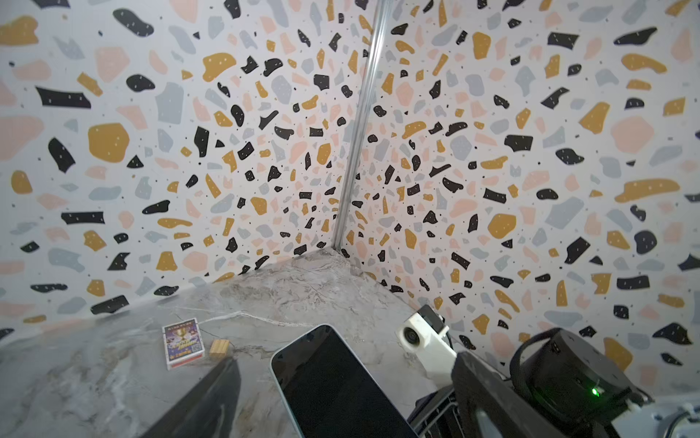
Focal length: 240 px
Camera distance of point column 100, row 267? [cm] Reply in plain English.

In camera coordinates, point column 100, row 267 has a depth of 48.9 centimetres.

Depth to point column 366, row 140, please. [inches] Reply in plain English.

Relative to the camera, point column 366, row 140 sits at a depth of 33.2 inches.

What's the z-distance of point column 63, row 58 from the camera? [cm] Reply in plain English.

Looking through the camera, point column 63, row 58 is about 36.0 centimetres away.

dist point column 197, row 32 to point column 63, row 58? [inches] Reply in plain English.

Point column 63, row 58 lies at a distance from point column 197, row 32 of about 7.9 inches.

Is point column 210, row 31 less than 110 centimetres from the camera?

Yep.

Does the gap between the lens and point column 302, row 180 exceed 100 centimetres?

Nope.

